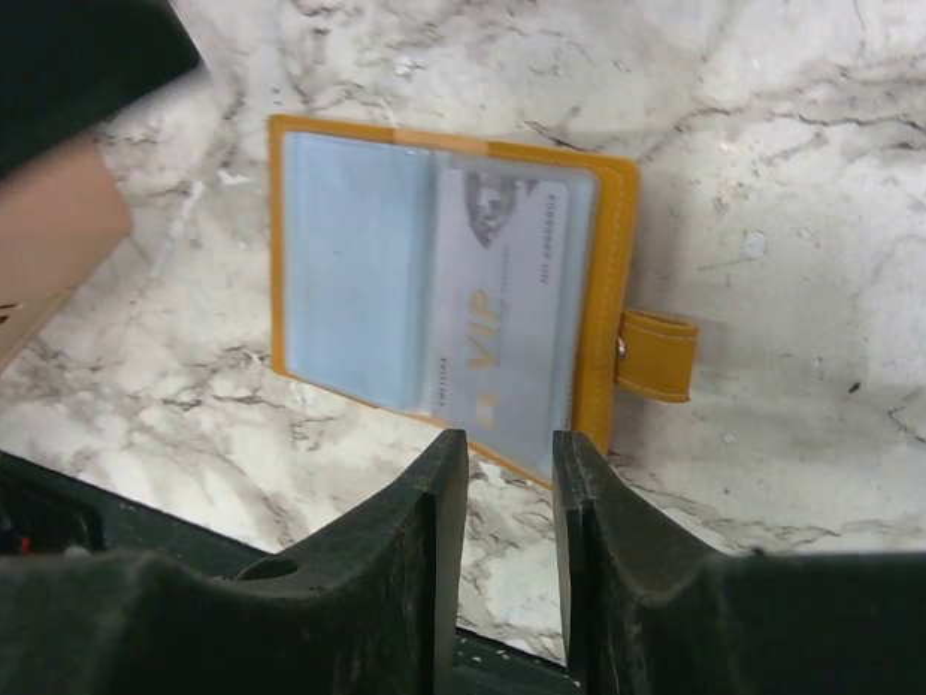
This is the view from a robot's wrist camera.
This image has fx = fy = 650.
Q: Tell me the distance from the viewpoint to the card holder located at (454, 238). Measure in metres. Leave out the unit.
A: 0.207
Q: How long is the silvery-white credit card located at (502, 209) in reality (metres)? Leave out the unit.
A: 0.090
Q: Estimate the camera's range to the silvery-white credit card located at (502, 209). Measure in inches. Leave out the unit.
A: 7.5
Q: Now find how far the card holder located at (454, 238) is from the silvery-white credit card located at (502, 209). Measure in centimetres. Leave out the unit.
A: 2.3
